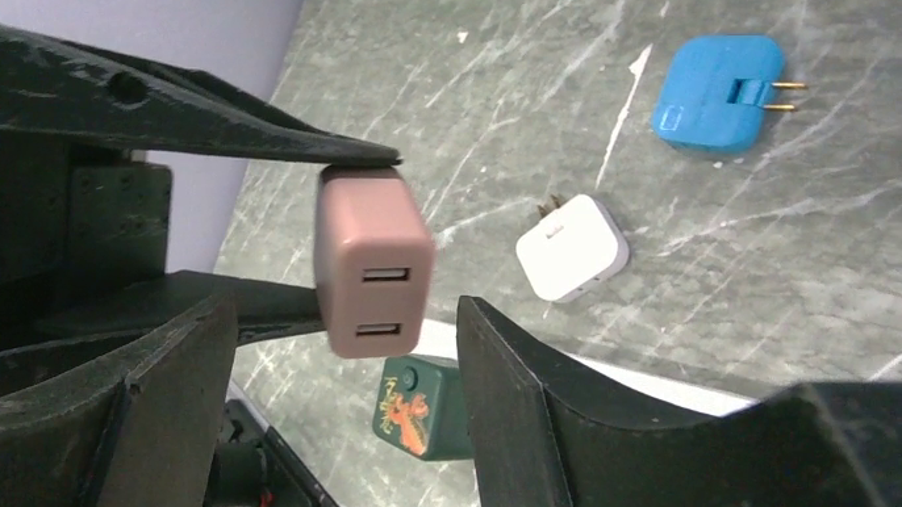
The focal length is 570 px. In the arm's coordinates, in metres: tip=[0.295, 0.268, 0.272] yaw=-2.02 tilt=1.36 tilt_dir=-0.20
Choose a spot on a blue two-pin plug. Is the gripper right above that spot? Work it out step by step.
Blue two-pin plug: pixel (721, 87)
Where the gripper would land: (347, 306)
Gap right in the image ≈ 0.040 m
Gap up in the image ≈ 0.159 m
Image right, in the arm's axes = (cos(yaw), sin(yaw)) = (cos(-2.02), sin(-2.02)) = (-0.434, -0.901)
Image up, in the arm's axes = (-sin(yaw), cos(yaw)) = (0.901, -0.434)
Move = gap right × image right + gap up × image up = 0.040 × (-0.434, -0.901) + 0.159 × (0.901, -0.434) = (0.126, -0.105) m
Goal = tip + move = (0.295, 0.268) + (0.126, -0.105) = (0.421, 0.163) m
Distance to move = √(0.126² + (-0.105)²) = 0.164 m
Lined up (within 0.02 m)? 0.164 ≥ 0.02, so no
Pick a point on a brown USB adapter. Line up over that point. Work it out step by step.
Brown USB adapter: pixel (376, 247)
Where the gripper would land: (347, 306)
Gap right in the image ≈ 0.014 m
Gap up in the image ≈ 0.011 m
Image right, in the arm's axes = (cos(yaw), sin(yaw)) = (cos(-2.02), sin(-2.02)) = (-0.434, -0.901)
Image up, in the arm's axes = (-sin(yaw), cos(yaw)) = (0.901, -0.434)
Move = gap right × image right + gap up × image up = 0.014 × (-0.434, -0.901) + 0.011 × (0.901, -0.434) = (0.004, -0.017) m
Goal = tip + move = (0.295, 0.268) + (0.004, -0.017) = (0.299, 0.251) m
Distance to move = √(0.004² + (-0.017)²) = 0.017 m
Lined up to begin with (within 0.02 m)? 0.017 < 0.02, so yes
